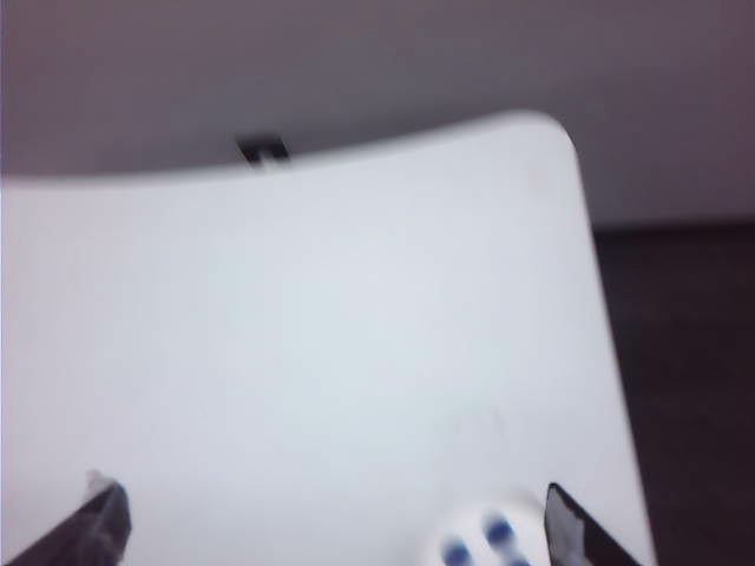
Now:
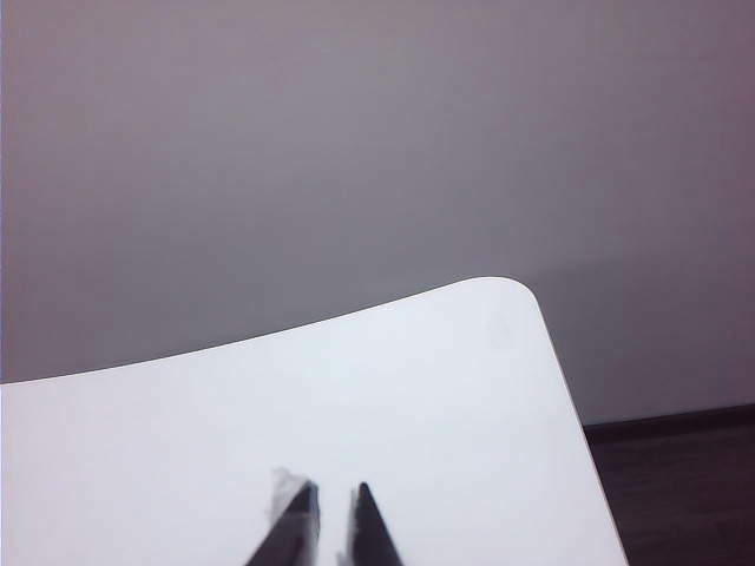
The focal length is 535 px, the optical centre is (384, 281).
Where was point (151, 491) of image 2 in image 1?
[261, 297]
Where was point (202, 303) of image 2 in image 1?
[241, 108]
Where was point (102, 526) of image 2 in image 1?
[227, 321]
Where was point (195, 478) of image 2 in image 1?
[294, 290]
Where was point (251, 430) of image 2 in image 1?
[334, 256]
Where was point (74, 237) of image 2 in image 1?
[113, 34]
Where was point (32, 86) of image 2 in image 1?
out of view
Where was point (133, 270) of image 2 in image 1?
[173, 71]
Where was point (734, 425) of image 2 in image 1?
[715, 241]
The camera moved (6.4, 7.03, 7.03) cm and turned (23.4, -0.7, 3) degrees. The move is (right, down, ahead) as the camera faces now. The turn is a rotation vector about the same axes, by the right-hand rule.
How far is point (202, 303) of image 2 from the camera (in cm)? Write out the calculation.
In image 1: (241, 108)
Lens distortion: small
Corrected for the turn = (241, 108) rotated by (-23.4, 0.7, -3) degrees = (251, 340)
Parallax in x = 251 − 202 = 49 px
Pixels from centre = 251 − 384 = -133 px
Depth = (focal length × move right − pixels from centre × move ahead) / parallax = (535 × 6.4 − (-133) × 7.03) / 49 = (3424 − (-934.99)) / 49 = 4358.99 / 49 = 89.0 cm
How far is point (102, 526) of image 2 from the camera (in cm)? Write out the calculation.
In image 1: (227, 321)
Lens distortion: small
Corrected for the turn = (227, 321) rotated by (-23.4, 0.7, -3) degrees = (223, 571)
Parallax in x = 223 − 102 = 121 px
Pixels from centre = 223 − 384 = -161 px
Depth = (focal length × move right − pixels from centre × move ahead) / parallax = (535 × 6.4 − (-161) × 7.03) / 121 = (3424 − (-1131.83)) / 121 = 4555.83 / 121 = 37.7 cm
